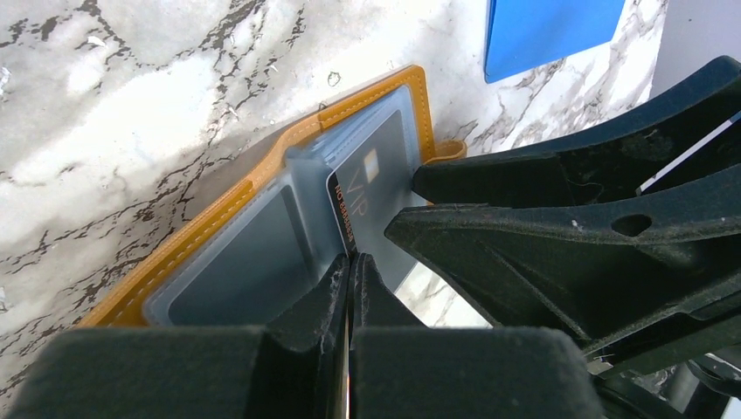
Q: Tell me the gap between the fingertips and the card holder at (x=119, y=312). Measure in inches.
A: ~3.1 in.
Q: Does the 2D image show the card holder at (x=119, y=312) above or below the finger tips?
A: Below.
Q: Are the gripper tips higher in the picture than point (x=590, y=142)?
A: No.
